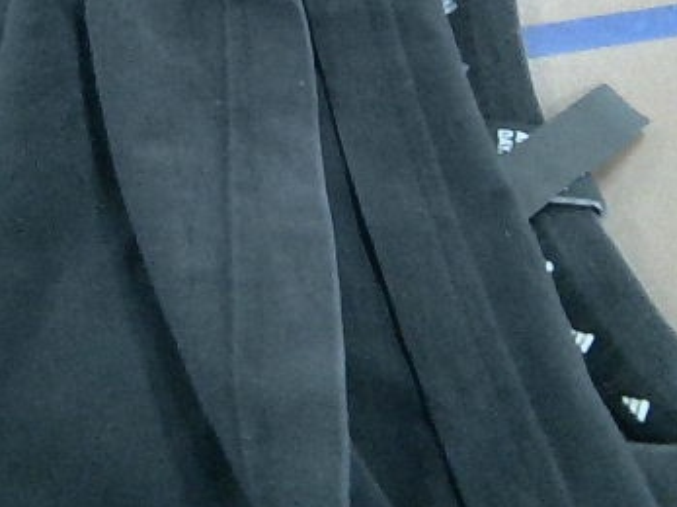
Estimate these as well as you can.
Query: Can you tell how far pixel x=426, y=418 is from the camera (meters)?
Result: ~0.200 meters
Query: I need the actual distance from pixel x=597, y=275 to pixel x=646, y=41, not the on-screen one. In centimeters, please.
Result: ~8.1 centimeters
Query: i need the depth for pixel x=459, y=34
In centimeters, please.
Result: ~23.3 centimeters
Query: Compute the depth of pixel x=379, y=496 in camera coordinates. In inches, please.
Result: ~7.6 inches
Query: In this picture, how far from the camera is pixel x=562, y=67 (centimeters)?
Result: ~24.8 centimeters
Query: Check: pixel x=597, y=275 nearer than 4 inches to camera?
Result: no
